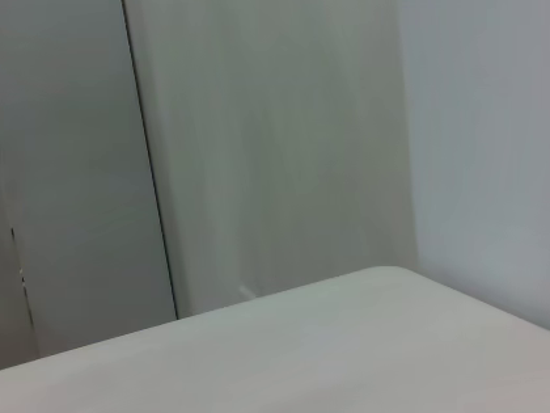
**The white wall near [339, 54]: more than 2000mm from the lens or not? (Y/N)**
N

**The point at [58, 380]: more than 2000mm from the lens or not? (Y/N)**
N

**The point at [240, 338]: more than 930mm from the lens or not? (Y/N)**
N

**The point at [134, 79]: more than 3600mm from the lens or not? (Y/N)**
N

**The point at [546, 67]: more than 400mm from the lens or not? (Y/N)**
Y

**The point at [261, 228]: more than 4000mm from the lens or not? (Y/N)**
N

